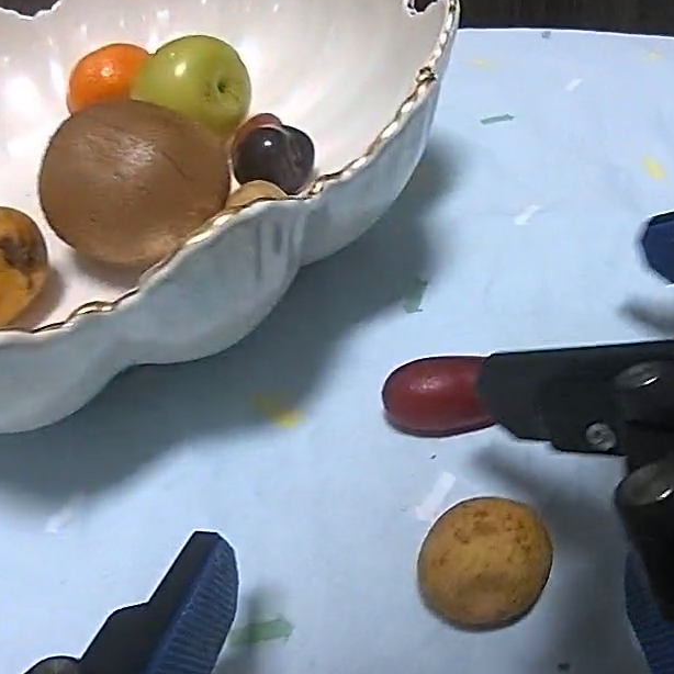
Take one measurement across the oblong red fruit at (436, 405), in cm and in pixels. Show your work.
Actual size ≈ 1.9 cm
Edges: (429, 358), (441, 435)
Apparent size = √((441 − 429)² + (435 − 358)²) = 78 px
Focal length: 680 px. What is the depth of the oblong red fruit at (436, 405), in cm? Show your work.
Distance = focal length × actual size ÷ apparent size = 680 × 1.9 ÷ 78 = 16.6 cm
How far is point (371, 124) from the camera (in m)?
0.224
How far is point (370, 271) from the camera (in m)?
0.211
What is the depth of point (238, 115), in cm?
24.2
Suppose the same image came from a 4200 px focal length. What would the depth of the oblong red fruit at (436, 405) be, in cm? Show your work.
Distance = focal length × actual size ÷ apparent size = 4200 × 1.9 ÷ 78 = 102.3 cm
